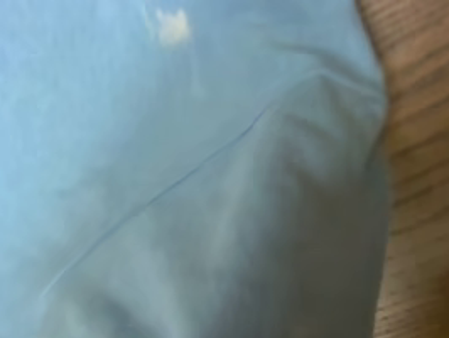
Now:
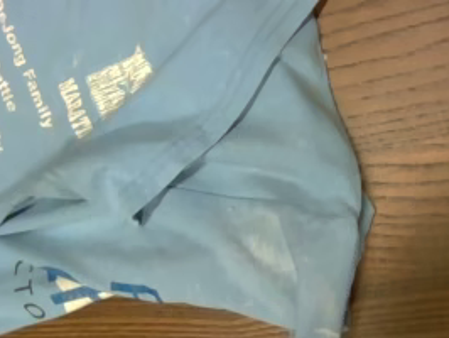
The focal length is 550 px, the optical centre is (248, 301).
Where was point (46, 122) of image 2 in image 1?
out of view
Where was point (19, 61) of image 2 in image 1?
out of view
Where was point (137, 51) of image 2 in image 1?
out of view
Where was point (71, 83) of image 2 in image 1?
out of view
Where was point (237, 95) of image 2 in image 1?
out of view
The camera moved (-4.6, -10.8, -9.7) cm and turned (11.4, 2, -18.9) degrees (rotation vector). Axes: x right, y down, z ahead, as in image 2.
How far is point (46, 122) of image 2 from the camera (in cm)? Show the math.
Match in image 1: out of view, so can't triangulate
Estimated depth ~ 35.2 cm
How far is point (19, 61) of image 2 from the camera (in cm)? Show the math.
Match in image 1: out of view, so can't triangulate
Estimated depth ~ 34.9 cm
